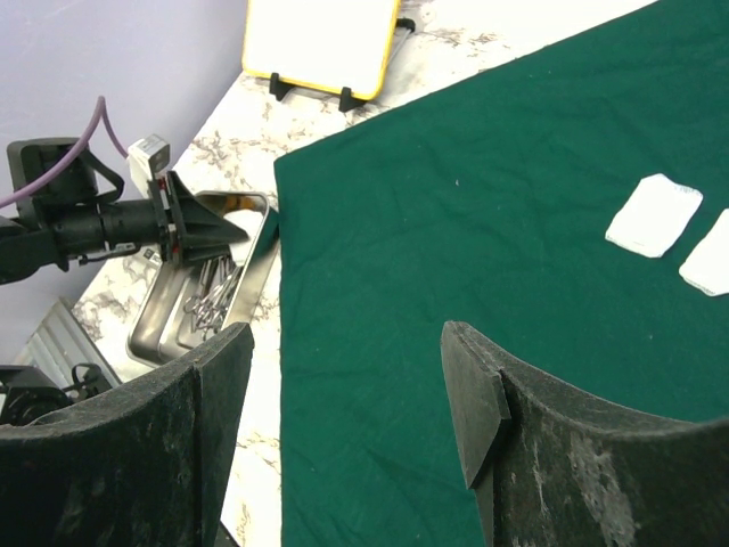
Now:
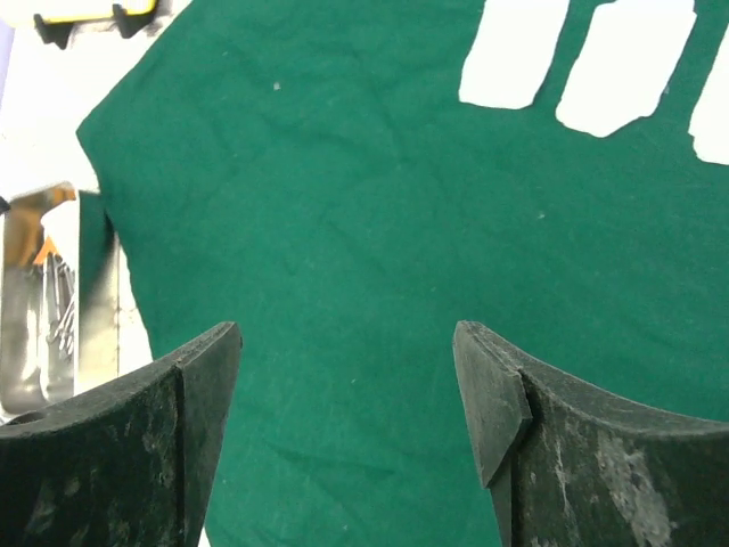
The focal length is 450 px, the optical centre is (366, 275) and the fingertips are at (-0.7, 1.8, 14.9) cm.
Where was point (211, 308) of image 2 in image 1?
[346, 327]
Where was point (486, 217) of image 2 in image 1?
[605, 325]
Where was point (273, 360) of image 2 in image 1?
[392, 382]
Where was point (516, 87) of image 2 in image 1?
[651, 241]
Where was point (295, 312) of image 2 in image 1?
[423, 350]
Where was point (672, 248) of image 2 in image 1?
out of view
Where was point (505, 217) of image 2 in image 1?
[620, 329]
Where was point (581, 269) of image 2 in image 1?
[673, 384]
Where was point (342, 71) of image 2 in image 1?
[514, 189]
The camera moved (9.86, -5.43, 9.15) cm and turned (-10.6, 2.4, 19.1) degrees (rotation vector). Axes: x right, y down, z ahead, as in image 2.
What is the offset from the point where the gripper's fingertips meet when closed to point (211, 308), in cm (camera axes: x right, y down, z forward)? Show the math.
Match in image 1: (346, 327)
Lens distortion: small
Without the rotation = (346, 327) rotated by (10.6, -2.4, -19.1) degrees = (332, 252)
Parallax in x = 332 − 211 = 121 px
Pixels from centre = 332 − 366 = -34 px
Depth = (focal length × move right − pixels from centre × move ahead) ÷ parallax = (450 × 9.86 − (-34) × 9.15) ÷ 121 = (4437 − (-311.1)) ÷ 121 = 4748.1 ÷ 121 = 39.2 cm
Right of the camera = (x − centre x) × depth ÷ focal length = (211 − 366) × 39.2 ÷ 450 = -13.5 cm
Down from the camera = (y − centre y) × depth ÷ focal length = (308 − 275) × 39.2 ÷ 450 = 2.9 cm
Offset = (right, down, depth) − fingertips = (-13.5, 2.9, 39.2) − (-0.7, 1.8, 14.9) = (-12.8, 1.1, 24.3) cm
Between the fingers? no
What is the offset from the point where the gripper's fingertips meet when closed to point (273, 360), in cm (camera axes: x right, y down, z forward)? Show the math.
Match in image 1: (392, 382)
Lens distortion: small
Without the rotation = (392, 382) rotated by (10.6, -2.4, -19.1) degrees = (392, 287)
Parallax in x = 392 − 273 = 119 px
Pixels from centre = 392 − 366 = 26 px
Depth = (focal length × move right − pixels from centre × move ahead) ÷ parallax = (450 × 9.86 − 26 × 9.15) ÷ 119 = (4437 − 237.9) ÷ 119 = 4199.1 ÷ 119 = 35.3 cm
Right of the camera = (x − centre x) × depth ÷ focal length = (273 − 366) × 35.3 ÷ 450 = -7.3 cm
Down from the camera = (y − centre y) × depth ÷ focal length = (360 − 275) × 35.3 ÷ 450 = 6.7 cm
Offset = (right, down, depth) − fingertips = (-7.3, 6.7, 35.3) − (-0.7, 1.8, 14.9) = (-6.6, 4.9, 20.4) cm
Between the fingers? no
